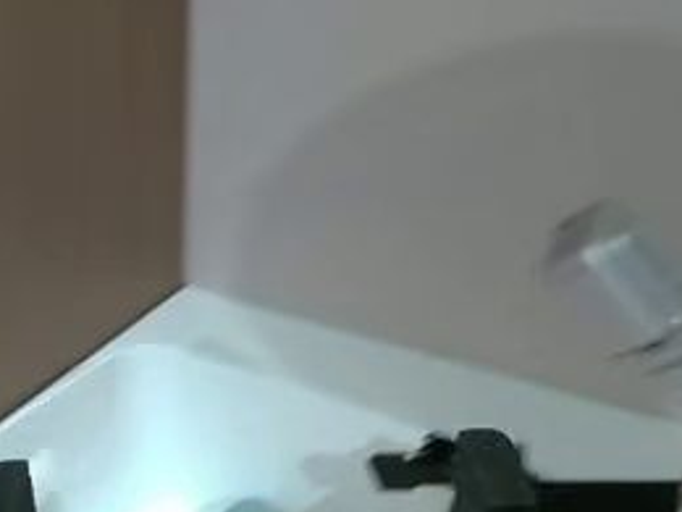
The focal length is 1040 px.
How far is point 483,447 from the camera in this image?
0.183 metres

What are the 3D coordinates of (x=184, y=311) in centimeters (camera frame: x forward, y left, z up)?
(89.2, 13.5, -4.7)

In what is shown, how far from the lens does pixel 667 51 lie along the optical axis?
0.697 meters

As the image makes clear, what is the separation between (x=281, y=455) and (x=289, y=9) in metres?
0.352

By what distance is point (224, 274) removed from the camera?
36.10 inches

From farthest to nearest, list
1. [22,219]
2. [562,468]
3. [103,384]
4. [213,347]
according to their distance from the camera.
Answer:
[213,347]
[562,468]
[22,219]
[103,384]

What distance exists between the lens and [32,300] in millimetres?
736

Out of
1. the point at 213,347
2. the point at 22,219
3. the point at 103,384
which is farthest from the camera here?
the point at 213,347

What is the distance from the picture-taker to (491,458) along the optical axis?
0.593 feet

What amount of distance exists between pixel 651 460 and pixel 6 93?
50.7 cm

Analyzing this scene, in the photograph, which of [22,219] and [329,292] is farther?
[329,292]

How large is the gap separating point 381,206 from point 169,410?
0.271m

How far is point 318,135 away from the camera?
82.4 centimetres

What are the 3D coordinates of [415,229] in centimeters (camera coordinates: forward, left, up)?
(82.3, -5.6, 2.2)

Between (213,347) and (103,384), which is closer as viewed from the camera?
(103,384)

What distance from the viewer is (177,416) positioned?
632 millimetres

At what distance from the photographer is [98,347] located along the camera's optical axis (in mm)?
834

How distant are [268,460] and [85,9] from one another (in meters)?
0.334

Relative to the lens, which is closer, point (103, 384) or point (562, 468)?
point (103, 384)

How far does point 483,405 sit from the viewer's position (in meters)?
0.810

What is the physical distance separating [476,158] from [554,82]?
0.271 ft

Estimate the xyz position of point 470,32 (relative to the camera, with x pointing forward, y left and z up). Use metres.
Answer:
(0.742, -0.091, 0.159)

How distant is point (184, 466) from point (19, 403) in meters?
0.178
